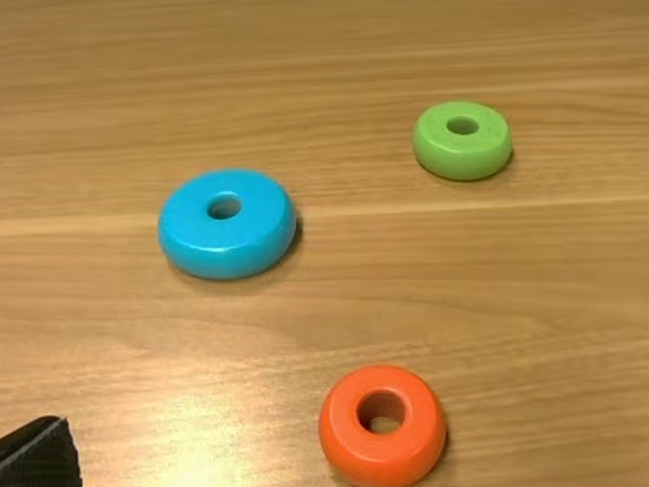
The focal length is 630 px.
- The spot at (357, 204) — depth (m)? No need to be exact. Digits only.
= 0.31
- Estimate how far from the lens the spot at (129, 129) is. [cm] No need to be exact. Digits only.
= 37
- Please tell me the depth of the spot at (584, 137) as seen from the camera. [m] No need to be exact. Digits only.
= 0.34
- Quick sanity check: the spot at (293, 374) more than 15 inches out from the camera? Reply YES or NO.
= NO.
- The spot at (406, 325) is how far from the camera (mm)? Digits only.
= 259
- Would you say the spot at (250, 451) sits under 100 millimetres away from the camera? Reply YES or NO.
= NO.
